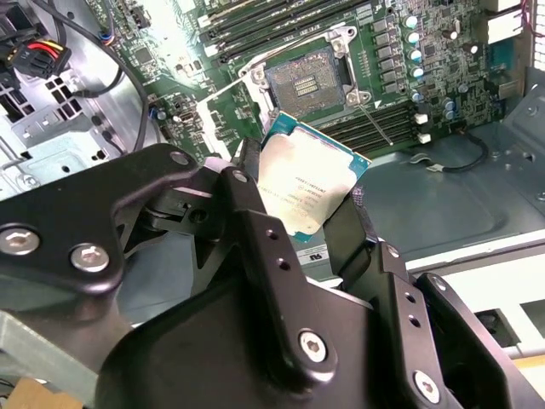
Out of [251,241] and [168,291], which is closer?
[251,241]

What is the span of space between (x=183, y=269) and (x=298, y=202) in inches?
7.29

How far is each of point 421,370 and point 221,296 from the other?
0.045 m

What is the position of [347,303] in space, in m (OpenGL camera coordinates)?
(0.020, -0.027, -0.090)

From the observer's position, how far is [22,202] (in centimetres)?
6.5

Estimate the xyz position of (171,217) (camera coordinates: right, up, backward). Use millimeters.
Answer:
(-31, -5, -103)

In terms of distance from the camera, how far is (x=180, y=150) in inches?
4.26

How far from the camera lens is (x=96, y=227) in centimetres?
6.8

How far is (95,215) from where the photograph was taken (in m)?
0.071

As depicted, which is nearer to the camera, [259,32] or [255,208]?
[255,208]

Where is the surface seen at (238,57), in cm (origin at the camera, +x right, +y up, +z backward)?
(-2.8, 12.2, -28.2)

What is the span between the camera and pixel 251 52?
27.9cm

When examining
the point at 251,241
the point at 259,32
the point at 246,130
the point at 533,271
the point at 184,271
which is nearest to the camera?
the point at 251,241

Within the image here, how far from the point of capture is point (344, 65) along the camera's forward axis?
283 mm

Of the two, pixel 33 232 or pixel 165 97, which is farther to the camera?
pixel 165 97

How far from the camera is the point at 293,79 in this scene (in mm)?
291

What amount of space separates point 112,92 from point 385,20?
249 millimetres

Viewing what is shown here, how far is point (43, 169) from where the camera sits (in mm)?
256

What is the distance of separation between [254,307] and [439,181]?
25.5cm

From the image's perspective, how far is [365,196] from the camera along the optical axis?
0.978ft

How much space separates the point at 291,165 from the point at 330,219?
0.033 m

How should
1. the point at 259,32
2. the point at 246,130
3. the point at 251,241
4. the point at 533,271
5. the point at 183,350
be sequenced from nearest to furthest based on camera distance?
the point at 183,350
the point at 251,241
the point at 533,271
the point at 259,32
the point at 246,130

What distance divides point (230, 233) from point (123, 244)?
28 mm
